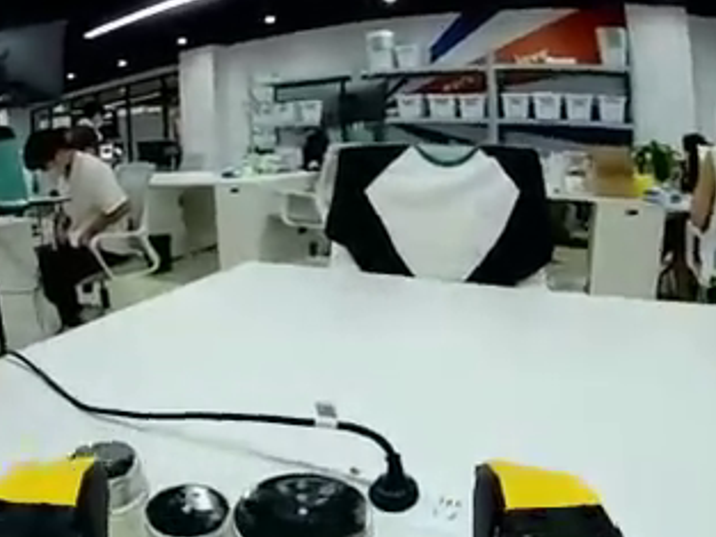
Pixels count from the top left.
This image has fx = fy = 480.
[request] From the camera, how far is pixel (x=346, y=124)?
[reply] 3.61 m
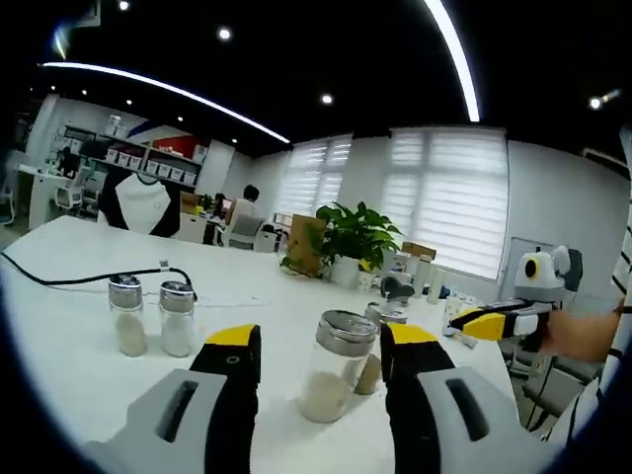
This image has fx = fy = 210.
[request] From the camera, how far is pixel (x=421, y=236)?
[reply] 2.25 m
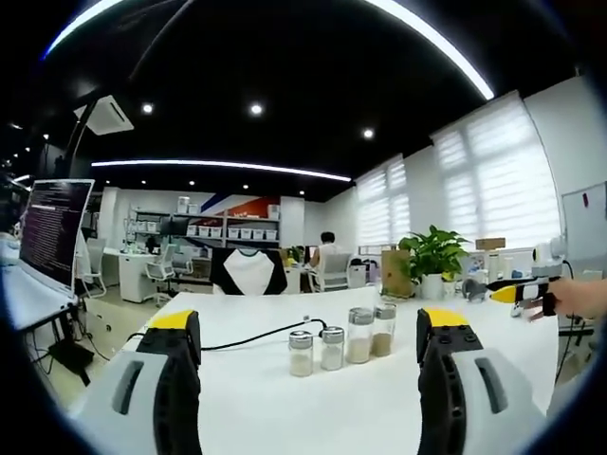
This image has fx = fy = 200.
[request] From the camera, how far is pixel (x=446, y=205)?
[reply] 2.26 m
